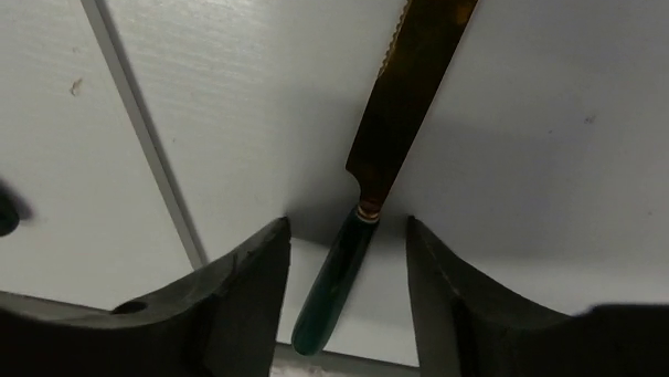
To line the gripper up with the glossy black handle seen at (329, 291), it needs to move 0.006 m to the left.
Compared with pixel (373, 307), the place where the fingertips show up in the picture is higher.
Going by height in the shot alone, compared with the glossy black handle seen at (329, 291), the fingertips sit higher.
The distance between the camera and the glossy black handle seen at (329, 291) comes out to 0.156 m.
